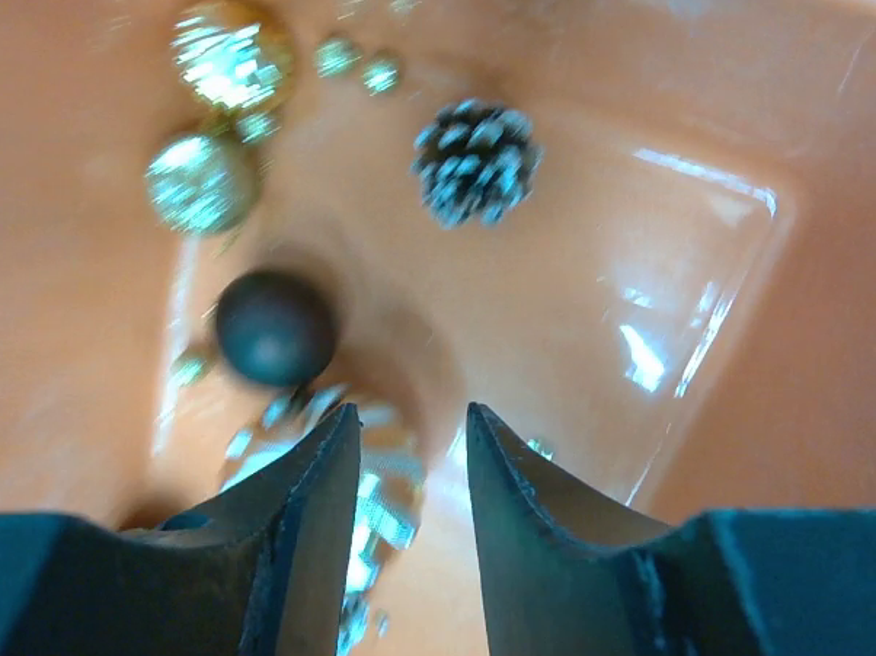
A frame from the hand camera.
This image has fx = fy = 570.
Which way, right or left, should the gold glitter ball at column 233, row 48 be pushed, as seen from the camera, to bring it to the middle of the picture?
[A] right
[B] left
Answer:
A
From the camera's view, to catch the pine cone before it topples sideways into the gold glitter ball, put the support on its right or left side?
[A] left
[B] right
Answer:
A
